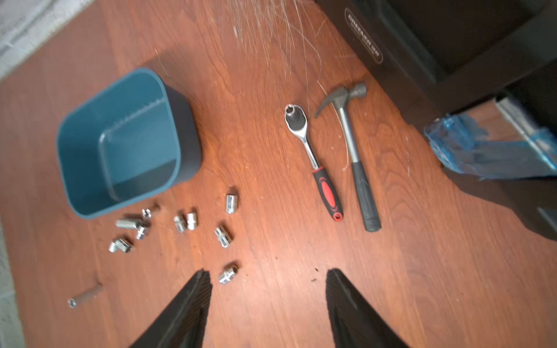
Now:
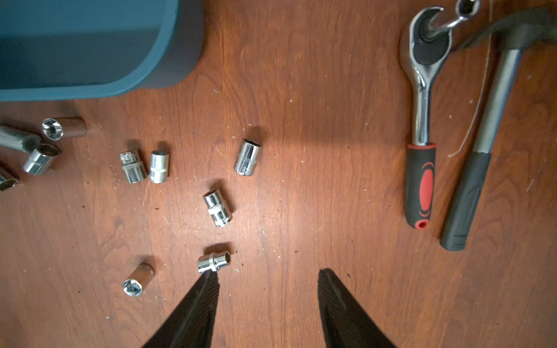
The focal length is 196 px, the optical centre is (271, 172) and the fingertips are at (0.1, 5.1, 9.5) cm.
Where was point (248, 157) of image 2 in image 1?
[230, 202]
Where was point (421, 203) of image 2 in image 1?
[329, 202]
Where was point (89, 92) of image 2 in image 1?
[156, 191]
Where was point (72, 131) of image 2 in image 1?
[154, 213]
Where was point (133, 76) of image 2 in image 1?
[169, 181]
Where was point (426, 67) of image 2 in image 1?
[299, 131]
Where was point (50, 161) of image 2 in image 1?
[146, 231]
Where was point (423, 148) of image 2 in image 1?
[315, 171]
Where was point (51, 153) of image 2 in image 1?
[146, 226]
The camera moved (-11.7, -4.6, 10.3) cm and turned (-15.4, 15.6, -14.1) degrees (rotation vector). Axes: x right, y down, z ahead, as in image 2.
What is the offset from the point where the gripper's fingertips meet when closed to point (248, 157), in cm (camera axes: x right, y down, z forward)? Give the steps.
Match in image 1: (230, 202)
Lens distortion: small
Corrected for the turn = (230, 202) rotated by (15.4, -15.6, 14.1) degrees = (169, 130)
Disparity in x = 169 - 248 = -79 px
Pixels from centre = 169 - 271 = -102 px
Depth = (focal length · move right - pixels from centre · move ahead) / disparity = (196 · (-11.7) - (-102) · 10.3) / (-79) = (-2293.2 - (-1050.6)) / (-79) = -1242.6 / (-79) = 15.7 cm
Right of the camera = (x - centre x) · depth / focal length = (248 - 271) · 15.7 / 196 = -1.8 cm
Down from the camera = (y - centre y) · depth / focal length = (157 - 172) · 15.7 / 196 = -1.2 cm
Offset = (right, down, depth) - fingertips = (-1.8, -1.2, 15.7) - (0.1, 5.1, 9.5) = (-1.9, -6.3, 6.2) cm
Between the fingers? no
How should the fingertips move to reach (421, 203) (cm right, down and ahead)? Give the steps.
Match in image 1: (329, 202)
Lens distortion: small
Corrected for the turn = (329, 202) rotated by (15.4, -15.6, 14.1) degrees = (272, 155)
Disparity in x = 272 - 421 = -149 px
Pixels from centre = 272 - 271 = 1 px
Depth = (focal length · move right - pixels from centre · move ahead) / disparity = (196 · (-11.7) - 1 · 10.3) / (-149) = (-2293.2 - 10.3) / (-149) = -2303.5 / (-149) = 15.5 cm
Right of the camera ≈ 12.0 cm
Down from the camera ≈ 2.3 cm
Offset = (right, down, depth) - fingertips = (12.0, 2.3, 15.5) - (0.1, 5.1, 9.5) = (11.9, -2.8, 6.0) cm
Between the fingers? no
